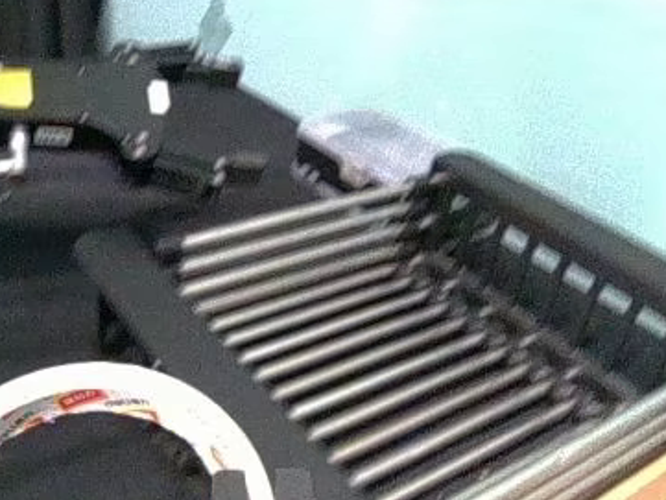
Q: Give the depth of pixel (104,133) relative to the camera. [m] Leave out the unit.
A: 0.370
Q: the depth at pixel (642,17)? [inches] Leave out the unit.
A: 18.8
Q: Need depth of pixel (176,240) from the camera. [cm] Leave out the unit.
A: 37.2
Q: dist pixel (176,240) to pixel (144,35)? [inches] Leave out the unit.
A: 28.6
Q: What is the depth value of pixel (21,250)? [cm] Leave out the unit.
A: 48.3
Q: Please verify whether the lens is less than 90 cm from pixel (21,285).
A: yes
